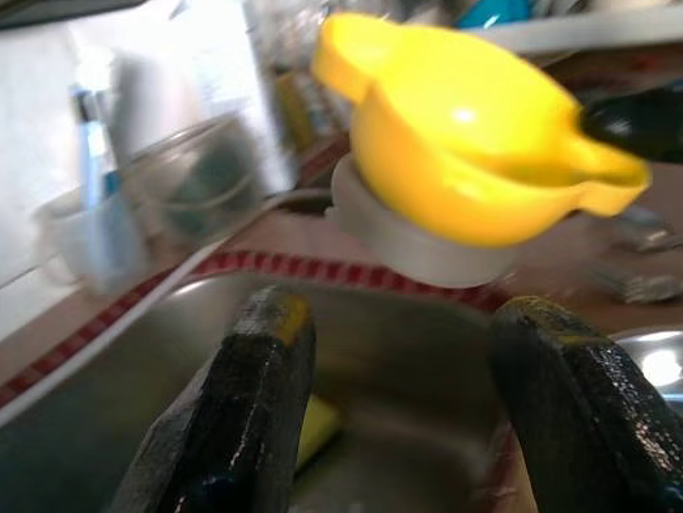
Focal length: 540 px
Input: What is the Euclidean distance between the yellow bowl at pixel (x=463, y=136) and the surface at (x=529, y=8)? Give it in m. Answer in JSON.
Output: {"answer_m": 0.637}
Input: How far does the camera sit from the surface at (x=105, y=128)? Give it in m. Answer in JSON.
Output: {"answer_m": 0.418}
Input: Please tell me the depth of the yellow bowl at pixel (x=463, y=136) as seen from the camera. Give it in m. Answer in JSON.
Output: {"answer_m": 0.286}
Input: Looking at this photo, is the surface at (x=289, y=15) farther from the camera than the surface at (x=147, y=279)? Answer in JSON.
Output: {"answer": true}
Input: quick q: the surface at (x=529, y=8) under 1.1 m from the cam? Answer in JSON.
Output: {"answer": true}
Input: Straight-line distance, the surface at (x=147, y=279) to the surface at (x=289, y=15)? Give it in m. Answer in JSON.
Output: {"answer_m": 0.351}
